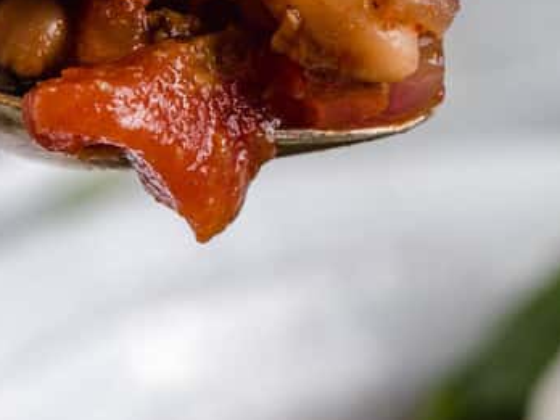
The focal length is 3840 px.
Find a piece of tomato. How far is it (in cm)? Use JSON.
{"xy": [168, 123], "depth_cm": 34.1}
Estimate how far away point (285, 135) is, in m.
0.349
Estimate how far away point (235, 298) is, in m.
0.493
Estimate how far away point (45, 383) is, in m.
0.473
